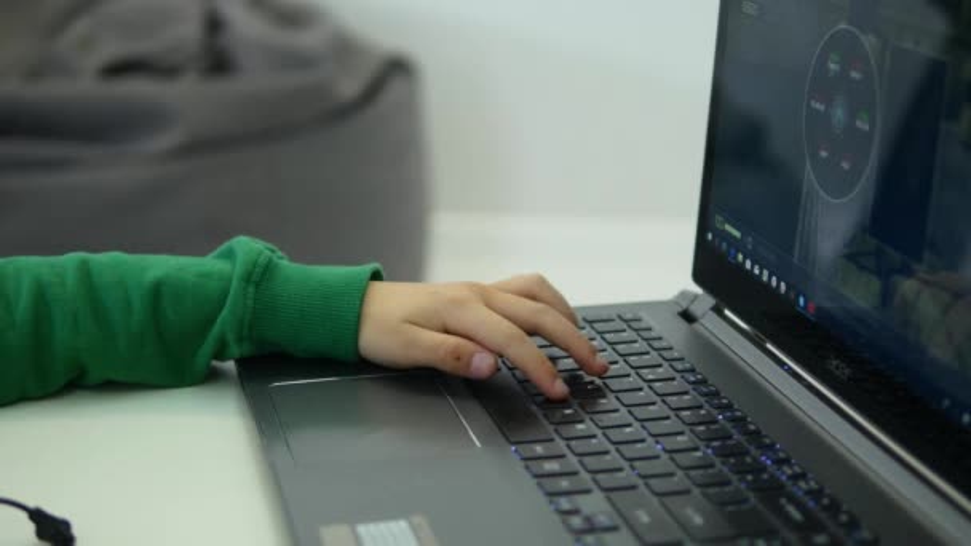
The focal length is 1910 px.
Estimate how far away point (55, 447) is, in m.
0.704
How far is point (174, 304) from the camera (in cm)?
75.8
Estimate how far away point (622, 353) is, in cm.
77.8
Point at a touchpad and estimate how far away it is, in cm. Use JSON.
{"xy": [369, 419], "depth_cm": 71.5}
